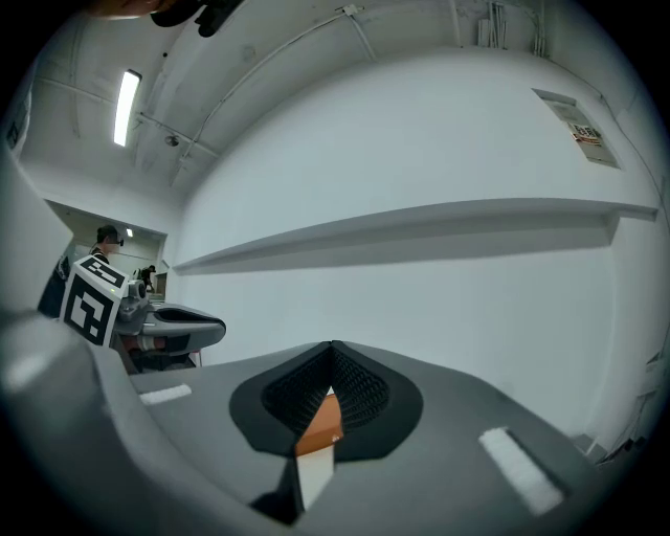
Between the point at (203, 191) and the point at (402, 210), the one that comes first in depth is the point at (402, 210).
In camera coordinates, the point at (327, 309) has a depth of 28.8in.
Straight-line distance, the point at (327, 309) to the point at (203, 191): 92.0in.
A straight line from the point at (221, 255) to the point at (456, 196) would be 62.3in long.
The camera depth at the point at (221, 255) is 46.9in.
The point at (270, 129) is more remote from the camera than the point at (366, 266) by 14.1in.
Along the camera's viewing axis, the point at (456, 196) is 15.5in out.
Going straight from the point at (402, 210) to the point at (270, 129) covers 53.2in.
